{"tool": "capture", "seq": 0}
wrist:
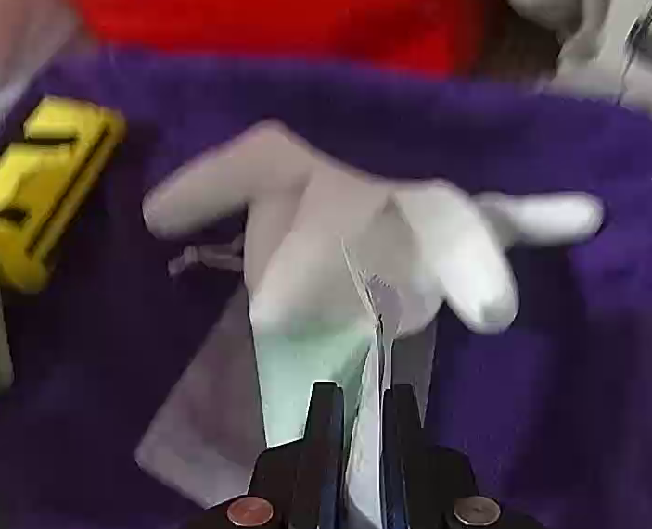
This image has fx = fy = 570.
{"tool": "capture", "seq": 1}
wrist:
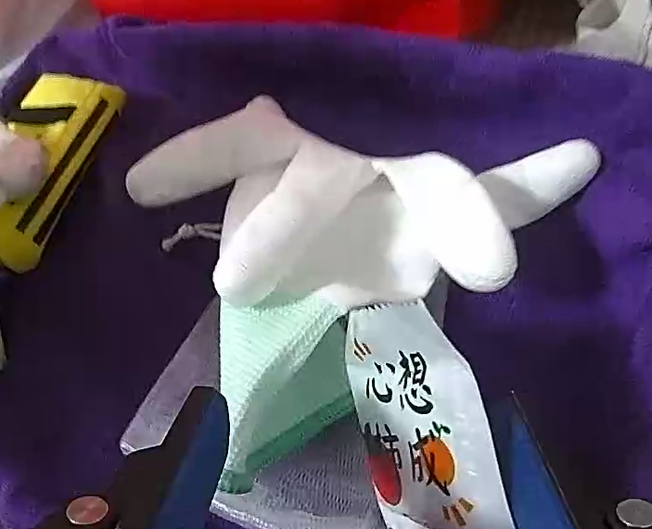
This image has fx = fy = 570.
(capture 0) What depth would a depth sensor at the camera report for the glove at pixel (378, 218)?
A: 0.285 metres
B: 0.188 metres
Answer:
B
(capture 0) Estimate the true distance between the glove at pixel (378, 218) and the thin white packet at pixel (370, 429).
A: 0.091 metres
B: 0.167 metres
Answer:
A
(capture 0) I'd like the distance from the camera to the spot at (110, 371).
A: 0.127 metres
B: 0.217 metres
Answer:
B
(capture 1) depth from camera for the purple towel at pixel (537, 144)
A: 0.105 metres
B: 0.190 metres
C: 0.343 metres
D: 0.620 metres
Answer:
B
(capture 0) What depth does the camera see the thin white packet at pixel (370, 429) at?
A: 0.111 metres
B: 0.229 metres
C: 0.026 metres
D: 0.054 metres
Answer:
A
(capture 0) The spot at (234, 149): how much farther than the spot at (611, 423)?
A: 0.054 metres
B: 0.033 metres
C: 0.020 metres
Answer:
A
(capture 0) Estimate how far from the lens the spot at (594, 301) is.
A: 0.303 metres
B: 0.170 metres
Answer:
B
